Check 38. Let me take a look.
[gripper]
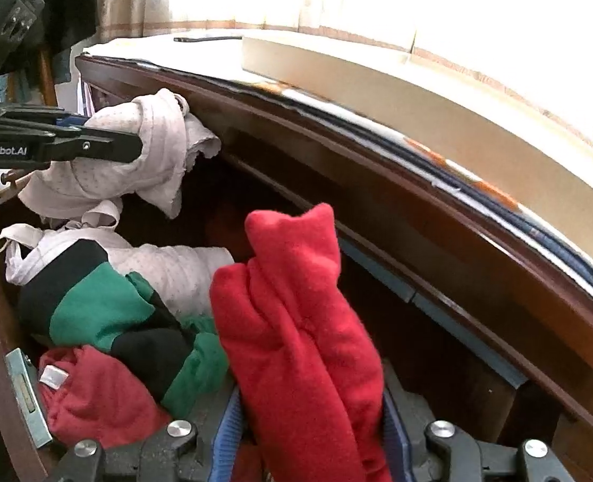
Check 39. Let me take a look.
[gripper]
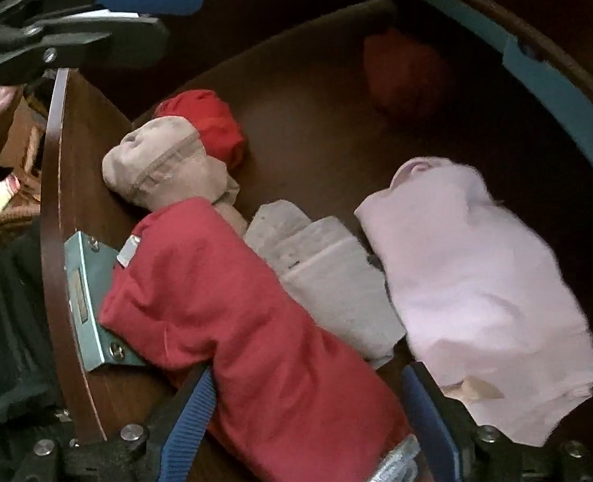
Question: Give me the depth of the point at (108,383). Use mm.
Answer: 86

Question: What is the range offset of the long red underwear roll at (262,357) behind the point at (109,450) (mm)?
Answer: 36

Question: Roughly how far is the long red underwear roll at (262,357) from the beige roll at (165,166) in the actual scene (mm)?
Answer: 98

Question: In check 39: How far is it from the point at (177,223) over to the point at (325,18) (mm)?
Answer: 218

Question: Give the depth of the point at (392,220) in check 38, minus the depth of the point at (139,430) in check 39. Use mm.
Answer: 78

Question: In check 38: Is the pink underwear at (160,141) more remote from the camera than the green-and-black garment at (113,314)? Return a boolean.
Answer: True

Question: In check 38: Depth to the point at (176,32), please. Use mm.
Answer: 986

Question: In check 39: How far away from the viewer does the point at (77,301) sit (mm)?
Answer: 90

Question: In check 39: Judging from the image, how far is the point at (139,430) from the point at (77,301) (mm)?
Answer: 49

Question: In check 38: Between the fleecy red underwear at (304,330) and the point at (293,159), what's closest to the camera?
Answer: fleecy red underwear at (304,330)

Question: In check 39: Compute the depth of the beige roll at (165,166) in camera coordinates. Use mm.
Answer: 140

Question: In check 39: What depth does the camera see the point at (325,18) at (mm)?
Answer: 219

